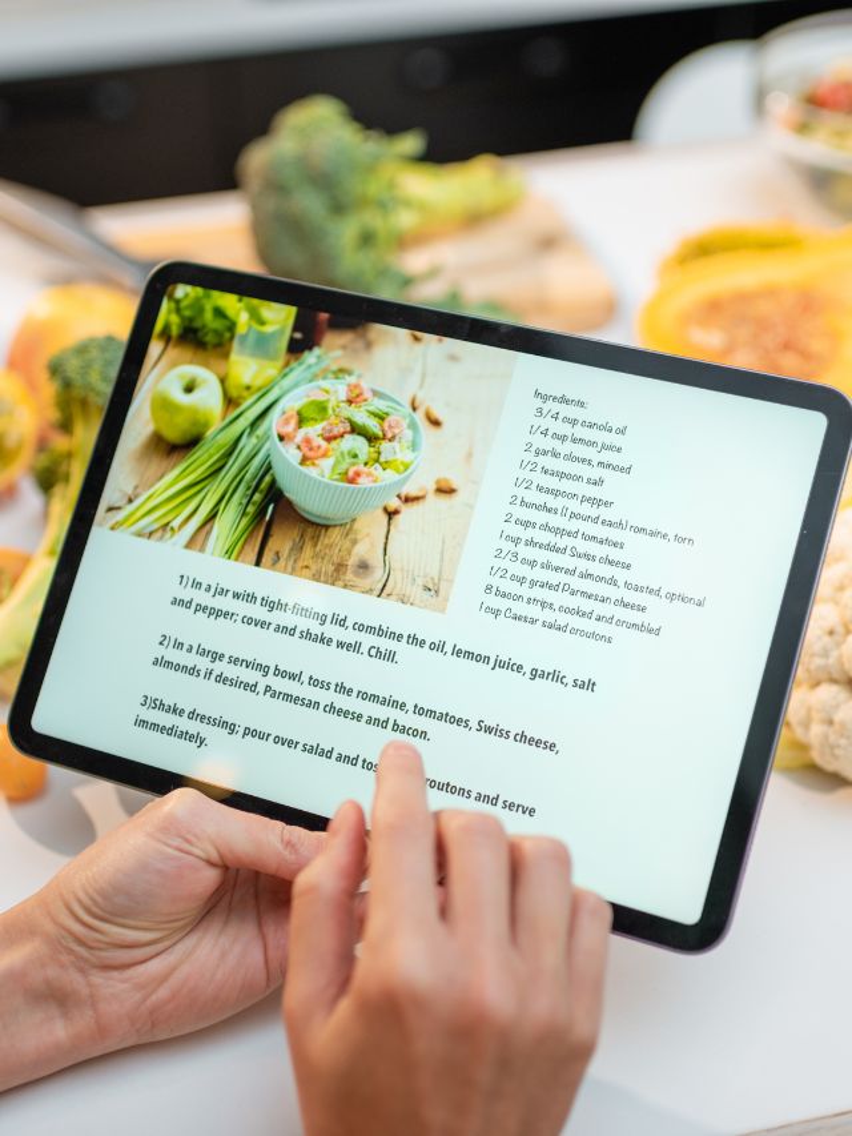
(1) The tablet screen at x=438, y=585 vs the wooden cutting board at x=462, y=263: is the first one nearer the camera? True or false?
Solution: True
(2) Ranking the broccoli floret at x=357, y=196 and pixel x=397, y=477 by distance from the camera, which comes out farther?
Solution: That's the broccoli floret at x=357, y=196.
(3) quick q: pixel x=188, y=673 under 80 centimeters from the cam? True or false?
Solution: True
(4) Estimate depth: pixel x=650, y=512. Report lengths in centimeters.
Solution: Its depth is about 58 centimeters.
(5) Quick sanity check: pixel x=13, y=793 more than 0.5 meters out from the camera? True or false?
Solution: True
